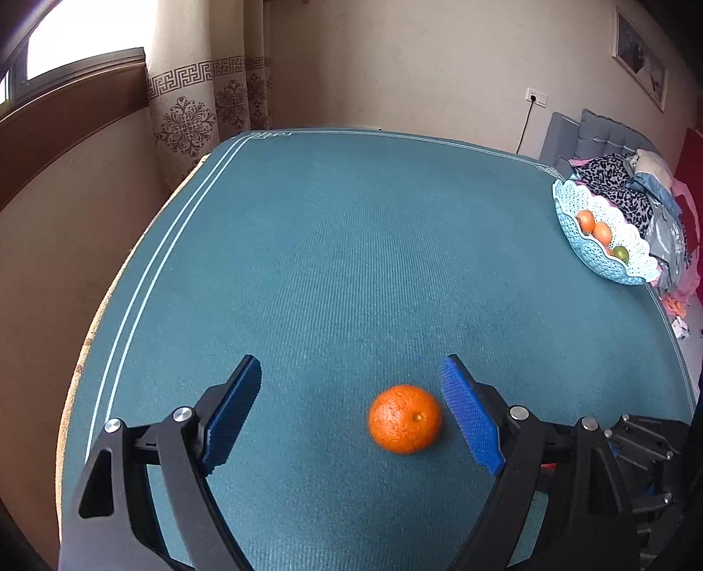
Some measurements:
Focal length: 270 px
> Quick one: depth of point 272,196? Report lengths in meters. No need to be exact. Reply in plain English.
From the viewpoint of this photo, point 272,196 is 0.29 meters away.
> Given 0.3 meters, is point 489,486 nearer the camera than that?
Yes.
